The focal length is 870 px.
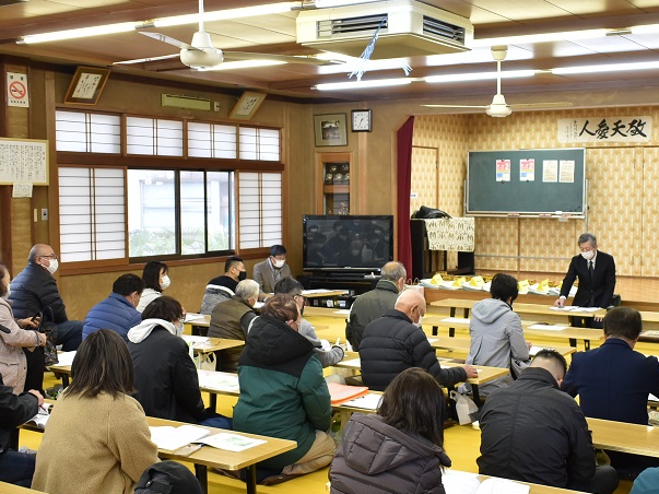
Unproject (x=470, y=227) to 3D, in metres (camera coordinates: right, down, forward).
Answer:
(2.26, -0.31, 13.72)

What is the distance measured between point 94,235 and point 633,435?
8191 mm

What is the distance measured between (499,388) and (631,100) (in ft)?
26.3

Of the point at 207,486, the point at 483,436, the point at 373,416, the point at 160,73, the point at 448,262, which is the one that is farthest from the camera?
the point at 448,262

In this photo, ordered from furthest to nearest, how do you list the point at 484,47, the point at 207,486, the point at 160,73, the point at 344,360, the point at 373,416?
the point at 160,73, the point at 484,47, the point at 344,360, the point at 207,486, the point at 373,416

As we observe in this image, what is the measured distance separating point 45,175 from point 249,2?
4635 millimetres

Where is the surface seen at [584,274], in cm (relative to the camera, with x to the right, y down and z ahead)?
(282, 31, 936)

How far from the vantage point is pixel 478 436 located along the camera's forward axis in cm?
646

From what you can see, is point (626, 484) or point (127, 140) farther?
point (127, 140)

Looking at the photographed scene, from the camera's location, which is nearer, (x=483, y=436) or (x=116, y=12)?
(x=483, y=436)

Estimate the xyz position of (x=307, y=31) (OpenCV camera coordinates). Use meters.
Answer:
(-0.16, -1.67, 6.79)

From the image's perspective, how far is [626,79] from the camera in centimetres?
1091

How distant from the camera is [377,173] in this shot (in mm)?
13317

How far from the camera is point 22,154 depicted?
33.2ft

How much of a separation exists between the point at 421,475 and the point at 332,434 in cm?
293

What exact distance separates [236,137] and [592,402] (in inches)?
351

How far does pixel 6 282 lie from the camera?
6.69 m

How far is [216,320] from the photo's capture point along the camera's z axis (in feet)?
24.3

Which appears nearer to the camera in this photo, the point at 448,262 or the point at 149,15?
the point at 149,15

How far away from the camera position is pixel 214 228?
12714 mm

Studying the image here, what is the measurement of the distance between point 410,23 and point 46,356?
374 cm

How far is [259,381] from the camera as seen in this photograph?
16.9ft

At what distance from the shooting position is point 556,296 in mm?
10667
